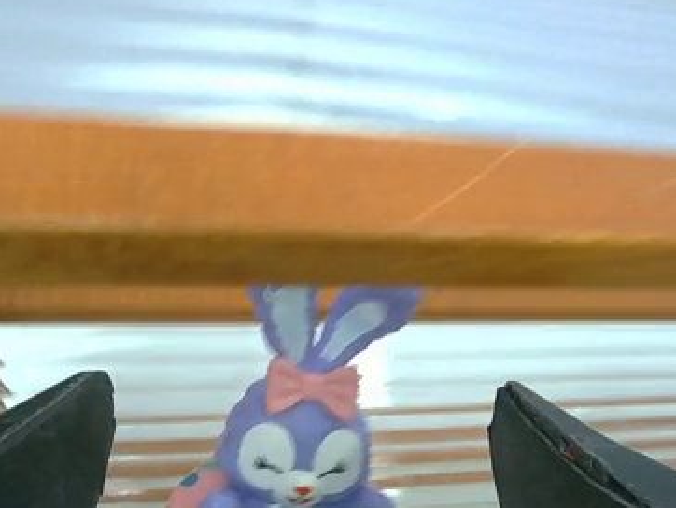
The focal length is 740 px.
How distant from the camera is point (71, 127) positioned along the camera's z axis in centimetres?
8.1

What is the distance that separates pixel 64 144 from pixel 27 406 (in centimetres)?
5.8

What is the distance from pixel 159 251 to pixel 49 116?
0.069ft

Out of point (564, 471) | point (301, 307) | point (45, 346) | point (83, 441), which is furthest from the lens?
point (45, 346)

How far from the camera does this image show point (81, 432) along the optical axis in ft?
0.418

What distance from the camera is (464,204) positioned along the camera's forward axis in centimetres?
8.6

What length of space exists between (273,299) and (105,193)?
0.083m

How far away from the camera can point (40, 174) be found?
7.6 cm

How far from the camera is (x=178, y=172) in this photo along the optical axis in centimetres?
8.0

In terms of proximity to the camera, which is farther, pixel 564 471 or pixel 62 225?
pixel 564 471

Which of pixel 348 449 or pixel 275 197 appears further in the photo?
pixel 348 449

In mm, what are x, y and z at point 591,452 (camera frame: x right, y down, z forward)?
(35, 28, 100)

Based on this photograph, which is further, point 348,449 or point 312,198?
point 348,449

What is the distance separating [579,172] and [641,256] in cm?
1.3

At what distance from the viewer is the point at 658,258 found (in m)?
0.091

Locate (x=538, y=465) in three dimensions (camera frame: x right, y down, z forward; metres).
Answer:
(0.032, 0.034, 0.115)

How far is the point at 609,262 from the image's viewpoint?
9.0 centimetres

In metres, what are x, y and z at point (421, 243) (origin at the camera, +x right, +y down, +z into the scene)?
(0.009, -0.001, 0.082)

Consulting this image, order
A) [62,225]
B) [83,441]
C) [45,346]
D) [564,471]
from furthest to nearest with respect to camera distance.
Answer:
[45,346], [83,441], [564,471], [62,225]

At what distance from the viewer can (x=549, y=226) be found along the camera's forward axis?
0.286 feet

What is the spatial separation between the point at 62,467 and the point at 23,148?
0.062 m

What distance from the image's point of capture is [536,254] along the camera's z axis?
0.087 meters
